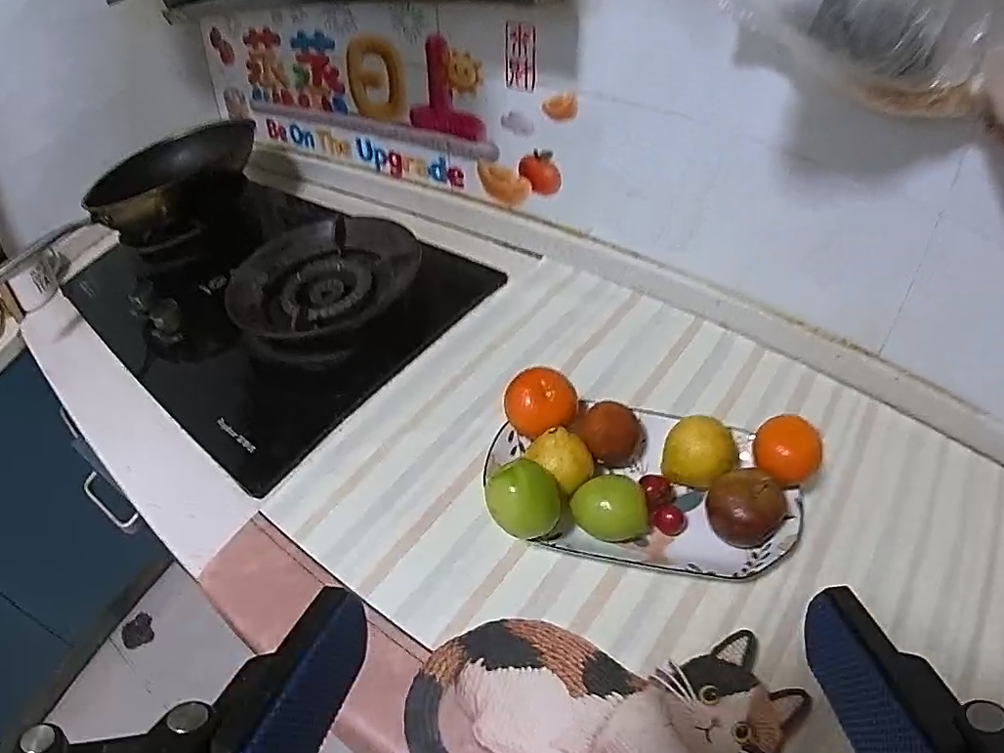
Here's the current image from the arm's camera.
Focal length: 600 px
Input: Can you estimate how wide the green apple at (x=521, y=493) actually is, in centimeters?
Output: The green apple at (x=521, y=493): about 5.3 cm.
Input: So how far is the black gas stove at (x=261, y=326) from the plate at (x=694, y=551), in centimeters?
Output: Around 51.7 cm.
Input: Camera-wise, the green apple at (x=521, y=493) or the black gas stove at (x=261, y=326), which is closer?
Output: The green apple is closer.
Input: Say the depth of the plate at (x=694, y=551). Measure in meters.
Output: The plate at (x=694, y=551) sits about 0.485 m away.
